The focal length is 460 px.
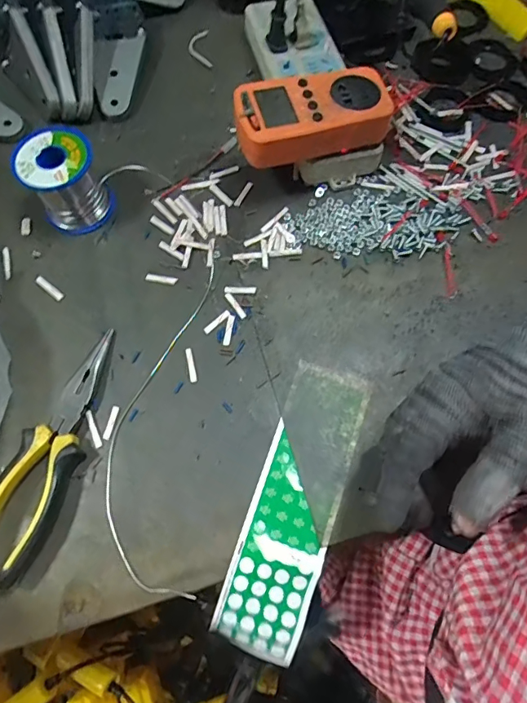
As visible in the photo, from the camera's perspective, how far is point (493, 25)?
1.681ft

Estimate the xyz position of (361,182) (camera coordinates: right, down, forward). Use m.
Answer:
(0.093, -0.160, 0.431)

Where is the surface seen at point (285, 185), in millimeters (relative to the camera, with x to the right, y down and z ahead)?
(21, -160, 440)

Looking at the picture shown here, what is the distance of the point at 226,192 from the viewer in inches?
17.11

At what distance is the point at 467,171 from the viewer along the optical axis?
434mm

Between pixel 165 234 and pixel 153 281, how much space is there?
1.97 inches

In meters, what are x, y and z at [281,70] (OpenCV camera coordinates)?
(0.018, -0.276, 0.448)

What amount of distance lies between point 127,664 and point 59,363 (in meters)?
0.556

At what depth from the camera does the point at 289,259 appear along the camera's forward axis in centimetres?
41.1

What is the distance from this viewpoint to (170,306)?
0.398 meters

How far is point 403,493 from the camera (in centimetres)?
25.0

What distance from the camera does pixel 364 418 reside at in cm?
35.8

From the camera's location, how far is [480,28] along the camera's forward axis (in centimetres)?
50.8

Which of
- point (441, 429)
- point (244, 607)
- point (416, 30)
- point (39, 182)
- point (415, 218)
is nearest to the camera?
point (441, 429)

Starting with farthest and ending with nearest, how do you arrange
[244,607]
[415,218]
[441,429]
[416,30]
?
[416,30], [415,218], [244,607], [441,429]

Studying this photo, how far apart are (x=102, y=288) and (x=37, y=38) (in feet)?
0.887

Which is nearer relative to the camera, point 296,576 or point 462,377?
point 462,377

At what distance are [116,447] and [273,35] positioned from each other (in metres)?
0.417

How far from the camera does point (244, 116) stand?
37.3cm

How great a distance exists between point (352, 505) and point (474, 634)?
4.29 inches

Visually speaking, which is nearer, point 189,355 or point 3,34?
point 189,355

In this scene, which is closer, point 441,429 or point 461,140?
point 441,429

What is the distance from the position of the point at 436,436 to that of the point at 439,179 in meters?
0.296
